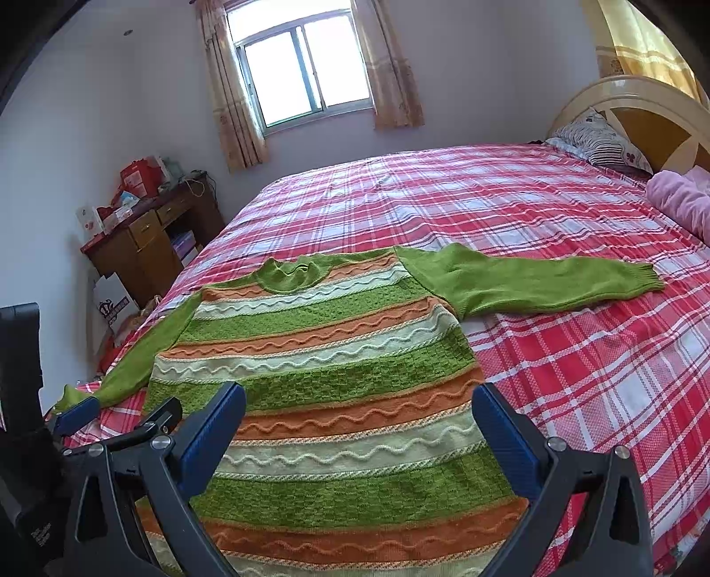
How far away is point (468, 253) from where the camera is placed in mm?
351

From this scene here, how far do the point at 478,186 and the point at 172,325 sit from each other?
28.61 inches

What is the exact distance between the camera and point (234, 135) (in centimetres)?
163.2

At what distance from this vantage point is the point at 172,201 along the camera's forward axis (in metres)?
1.48

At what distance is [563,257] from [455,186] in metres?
0.39

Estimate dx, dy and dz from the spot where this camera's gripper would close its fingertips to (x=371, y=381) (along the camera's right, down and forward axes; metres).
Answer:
(0.012, 0.031, 0.107)

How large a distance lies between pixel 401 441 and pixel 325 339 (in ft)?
0.47

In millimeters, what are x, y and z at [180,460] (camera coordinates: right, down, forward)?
(-54, 48, 61)

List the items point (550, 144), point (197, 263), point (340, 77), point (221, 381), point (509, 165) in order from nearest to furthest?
point (221, 381), point (197, 263), point (509, 165), point (550, 144), point (340, 77)

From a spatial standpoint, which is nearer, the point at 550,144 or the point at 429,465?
the point at 429,465

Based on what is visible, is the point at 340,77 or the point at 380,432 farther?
the point at 340,77

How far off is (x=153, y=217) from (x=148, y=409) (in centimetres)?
160.5

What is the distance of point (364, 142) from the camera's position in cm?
181.0

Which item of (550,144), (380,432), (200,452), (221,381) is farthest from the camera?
(550,144)

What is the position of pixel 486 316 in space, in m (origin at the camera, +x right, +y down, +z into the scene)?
(0.138, 0.012, 0.269)

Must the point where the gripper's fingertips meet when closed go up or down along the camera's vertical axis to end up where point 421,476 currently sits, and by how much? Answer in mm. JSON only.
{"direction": "down", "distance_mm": 87}

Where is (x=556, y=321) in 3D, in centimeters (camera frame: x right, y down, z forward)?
(21.6, 1.7, 23.6)

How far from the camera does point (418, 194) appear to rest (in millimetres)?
621

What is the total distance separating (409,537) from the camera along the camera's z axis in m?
0.13

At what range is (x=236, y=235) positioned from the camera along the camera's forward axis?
67.1 centimetres

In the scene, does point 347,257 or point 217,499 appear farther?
point 347,257

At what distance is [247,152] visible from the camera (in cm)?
173.7

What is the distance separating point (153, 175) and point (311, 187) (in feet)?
5.44

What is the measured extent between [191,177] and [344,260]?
79.76 inches

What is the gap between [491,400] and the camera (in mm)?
98

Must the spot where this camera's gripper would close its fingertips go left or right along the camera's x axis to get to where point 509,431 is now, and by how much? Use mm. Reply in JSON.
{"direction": "right", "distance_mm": 53}

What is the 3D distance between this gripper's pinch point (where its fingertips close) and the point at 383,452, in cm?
9.8
